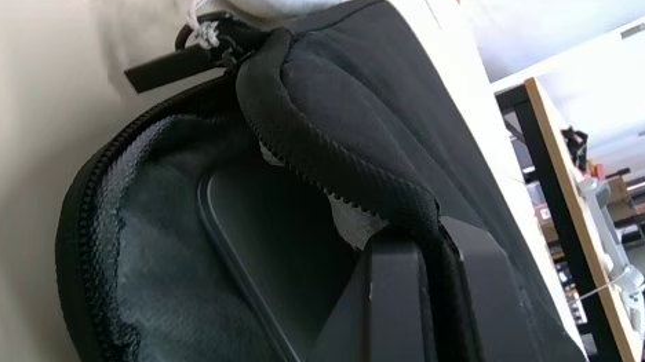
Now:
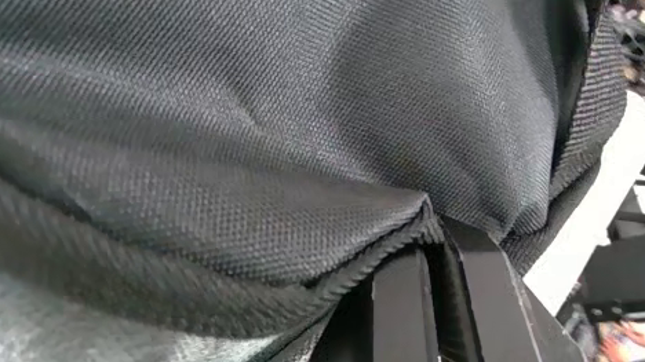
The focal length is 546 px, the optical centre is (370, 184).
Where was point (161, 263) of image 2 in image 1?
moved
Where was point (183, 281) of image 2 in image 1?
moved
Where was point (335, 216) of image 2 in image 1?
moved
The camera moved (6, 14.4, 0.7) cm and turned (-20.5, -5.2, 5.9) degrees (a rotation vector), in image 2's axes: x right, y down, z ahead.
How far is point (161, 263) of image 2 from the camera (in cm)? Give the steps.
In image 1: it moved, so can't triangulate
Depth by eye ≈ 6.2 cm
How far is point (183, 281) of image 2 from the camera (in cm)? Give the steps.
In image 1: it moved, so can't triangulate
Depth by eye ≈ 6.3 cm
